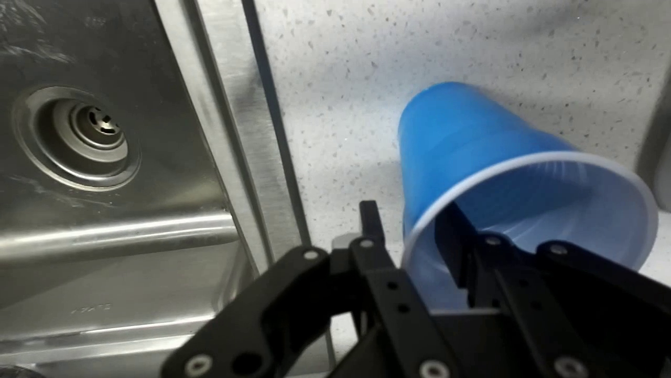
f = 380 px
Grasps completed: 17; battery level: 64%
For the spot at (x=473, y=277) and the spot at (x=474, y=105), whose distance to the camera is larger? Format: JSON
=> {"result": "spot at (x=474, y=105)"}
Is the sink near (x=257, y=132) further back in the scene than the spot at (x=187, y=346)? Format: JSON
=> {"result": true}
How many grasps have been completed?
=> 17 grasps
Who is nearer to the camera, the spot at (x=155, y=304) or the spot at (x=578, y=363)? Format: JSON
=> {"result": "spot at (x=578, y=363)"}
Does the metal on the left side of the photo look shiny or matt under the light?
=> It looks shiny, with bright reflections along its edges.
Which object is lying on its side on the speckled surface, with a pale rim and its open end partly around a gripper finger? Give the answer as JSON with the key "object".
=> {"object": "cup"}
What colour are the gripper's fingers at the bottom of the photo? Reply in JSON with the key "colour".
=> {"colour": "black"}
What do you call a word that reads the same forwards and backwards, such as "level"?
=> A palindrome
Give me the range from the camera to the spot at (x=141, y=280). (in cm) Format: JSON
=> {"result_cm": 36.2}
